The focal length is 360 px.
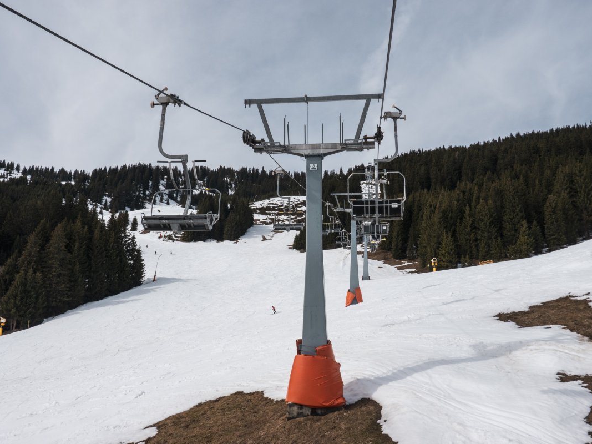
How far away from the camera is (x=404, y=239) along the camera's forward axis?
238ft

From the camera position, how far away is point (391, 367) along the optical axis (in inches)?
341

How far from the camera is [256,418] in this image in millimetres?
7277

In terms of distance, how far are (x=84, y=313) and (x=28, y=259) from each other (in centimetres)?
1430

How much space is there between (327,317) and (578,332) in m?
11.9

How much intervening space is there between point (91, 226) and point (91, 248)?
2166 cm

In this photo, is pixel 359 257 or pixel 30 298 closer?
pixel 30 298

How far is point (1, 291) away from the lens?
122 ft

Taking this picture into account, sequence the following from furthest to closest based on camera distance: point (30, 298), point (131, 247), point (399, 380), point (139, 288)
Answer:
1. point (131, 247)
2. point (139, 288)
3. point (30, 298)
4. point (399, 380)

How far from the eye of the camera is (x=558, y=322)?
11880 mm

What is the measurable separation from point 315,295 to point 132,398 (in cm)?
725

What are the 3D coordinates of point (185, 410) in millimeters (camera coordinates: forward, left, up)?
(8673, 2701, -4585)

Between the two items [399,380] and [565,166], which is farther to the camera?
[565,166]

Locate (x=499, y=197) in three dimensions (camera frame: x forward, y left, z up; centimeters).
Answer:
(6729, -3757, 448)

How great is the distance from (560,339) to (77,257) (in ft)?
154

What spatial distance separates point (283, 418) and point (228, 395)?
2.83m

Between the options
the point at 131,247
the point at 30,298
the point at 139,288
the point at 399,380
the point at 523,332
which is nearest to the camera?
the point at 399,380

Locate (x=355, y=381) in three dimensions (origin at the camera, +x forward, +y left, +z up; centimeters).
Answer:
(795, -131, -352)

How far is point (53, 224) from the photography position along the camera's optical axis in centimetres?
7559

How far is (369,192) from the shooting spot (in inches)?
750

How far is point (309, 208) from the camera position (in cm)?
749

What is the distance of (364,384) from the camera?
7675mm

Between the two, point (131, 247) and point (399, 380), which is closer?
point (399, 380)
